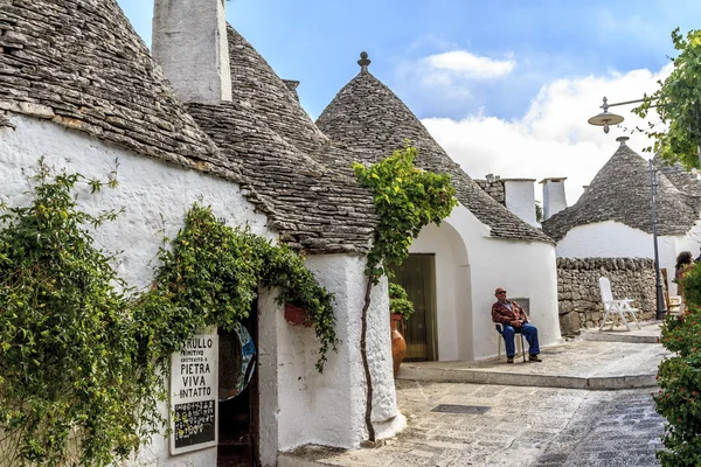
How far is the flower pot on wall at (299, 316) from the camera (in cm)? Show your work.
Edges: (284, 311), (311, 321)
Real size ≈ 27.9 cm
Size in pixels = √((311 − 284)² + (321 − 311)²) = 29 px
Focal length ≈ 630 px
Distance from the camera = focal length × real size ÷ size in pixels = 630 × 27.9 ÷ 29 = 606.1 cm
